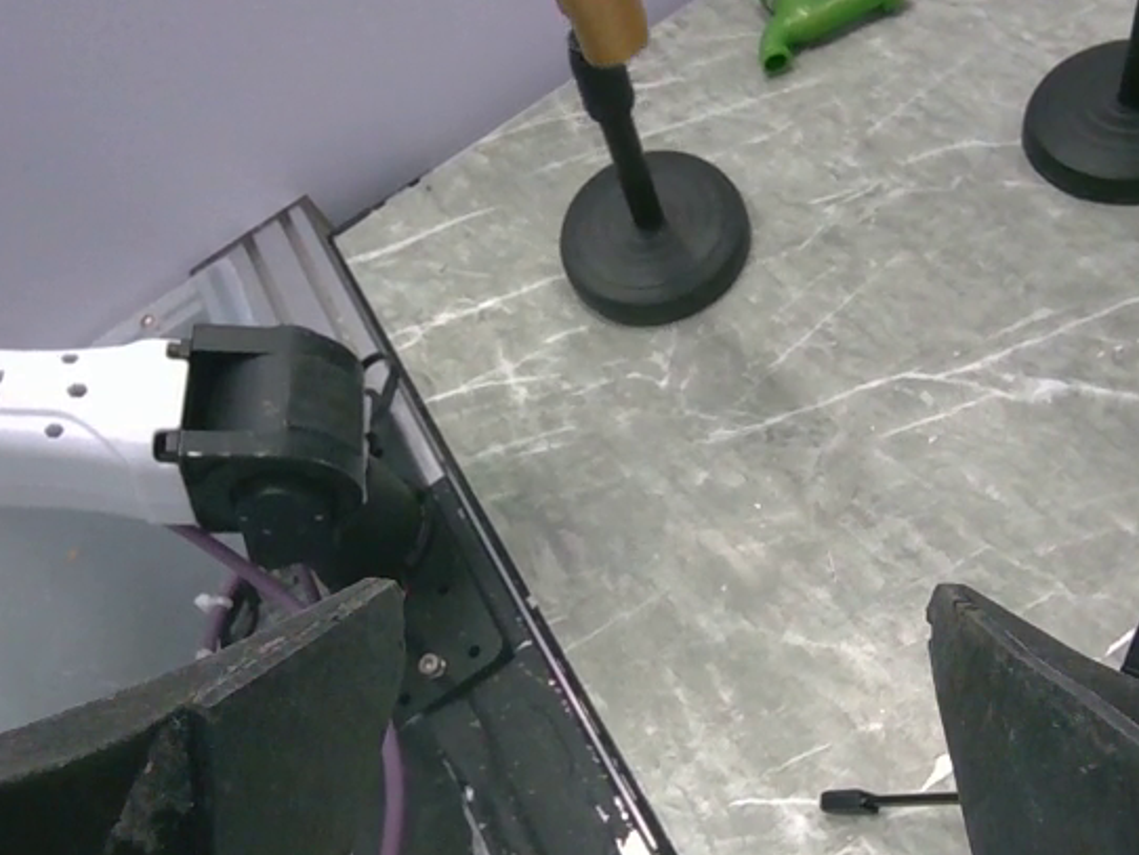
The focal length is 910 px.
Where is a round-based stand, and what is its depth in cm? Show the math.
Position in the image: (646, 272)
Edges: (564, 269), (745, 209)
Apparent span = √((745 - 564)² + (269 - 209)²) = 191 px
Physical span ≈ 11.0 cm
Distance = focal length · physical span / apparent span = 910 · 11.0 / 191 = 52.4 cm
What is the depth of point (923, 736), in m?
0.380
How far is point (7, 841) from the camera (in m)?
0.065
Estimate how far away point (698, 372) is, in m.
0.492
